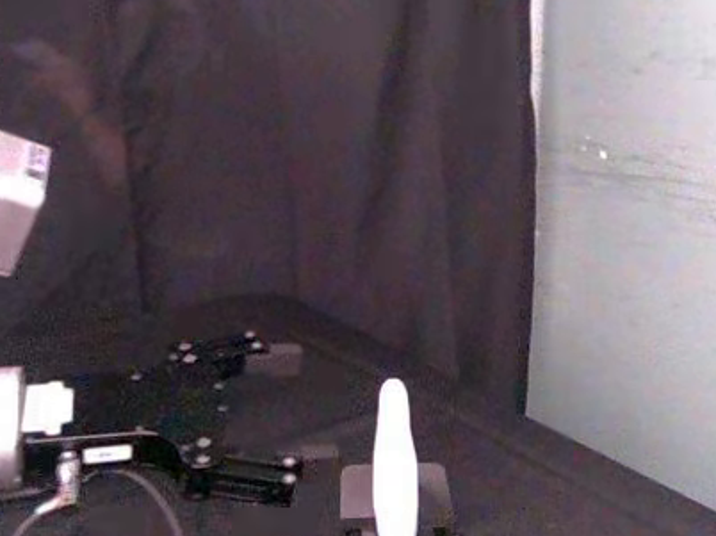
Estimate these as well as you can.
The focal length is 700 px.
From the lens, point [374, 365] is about 69.8cm away.
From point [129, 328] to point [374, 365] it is 28.9cm.
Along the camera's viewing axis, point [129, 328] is 78.8cm out.
